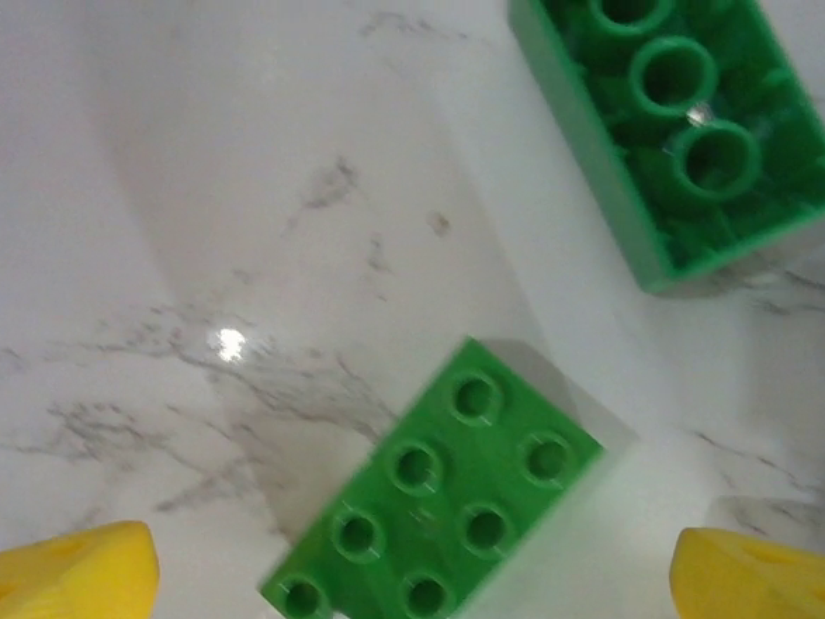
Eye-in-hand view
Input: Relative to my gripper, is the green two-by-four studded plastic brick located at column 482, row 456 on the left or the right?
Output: My answer: right.
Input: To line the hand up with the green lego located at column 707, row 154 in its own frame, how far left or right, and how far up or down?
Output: Move 5.0 centimeters right and 6.2 centimeters up.
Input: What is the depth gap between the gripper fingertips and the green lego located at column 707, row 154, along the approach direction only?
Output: 3.0 centimeters in the pointing direction.
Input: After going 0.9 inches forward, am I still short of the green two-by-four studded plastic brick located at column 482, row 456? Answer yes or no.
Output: no
